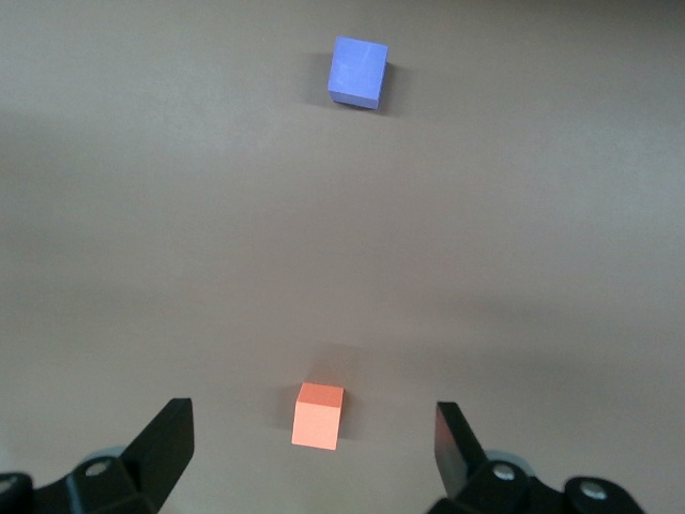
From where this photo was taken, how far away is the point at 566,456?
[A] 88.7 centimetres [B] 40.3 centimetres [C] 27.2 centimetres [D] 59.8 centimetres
[D]
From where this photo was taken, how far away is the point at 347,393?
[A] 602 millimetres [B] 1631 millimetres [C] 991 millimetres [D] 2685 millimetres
[A]
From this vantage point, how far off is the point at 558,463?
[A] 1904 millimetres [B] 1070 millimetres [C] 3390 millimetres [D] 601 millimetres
[D]
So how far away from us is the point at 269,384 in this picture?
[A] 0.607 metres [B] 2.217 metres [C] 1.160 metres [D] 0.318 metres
[A]
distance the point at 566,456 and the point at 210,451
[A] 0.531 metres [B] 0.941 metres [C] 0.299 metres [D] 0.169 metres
[A]
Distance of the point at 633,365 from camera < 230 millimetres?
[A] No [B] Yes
[A]
